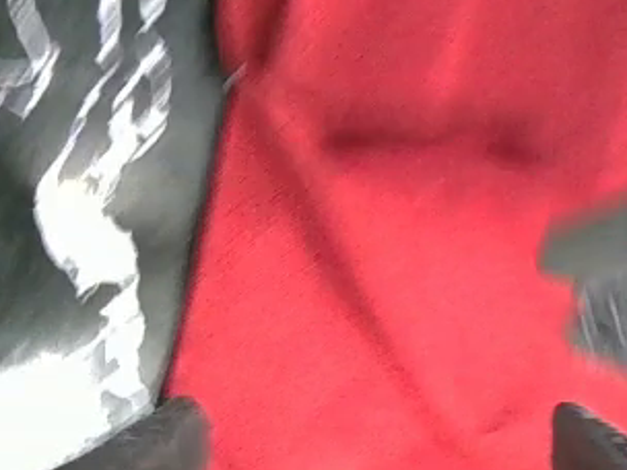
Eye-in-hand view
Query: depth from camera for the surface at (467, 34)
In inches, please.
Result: Roughly 10.2 in.
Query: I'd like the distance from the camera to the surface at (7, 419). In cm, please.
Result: Roughly 20.8 cm.
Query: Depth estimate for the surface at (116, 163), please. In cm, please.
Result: Roughly 21.4 cm.
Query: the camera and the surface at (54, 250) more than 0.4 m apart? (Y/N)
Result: N.
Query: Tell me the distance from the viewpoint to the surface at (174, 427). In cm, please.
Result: Roughly 12.7 cm.
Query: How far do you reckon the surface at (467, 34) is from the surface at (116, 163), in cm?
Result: Roughly 11.8 cm.
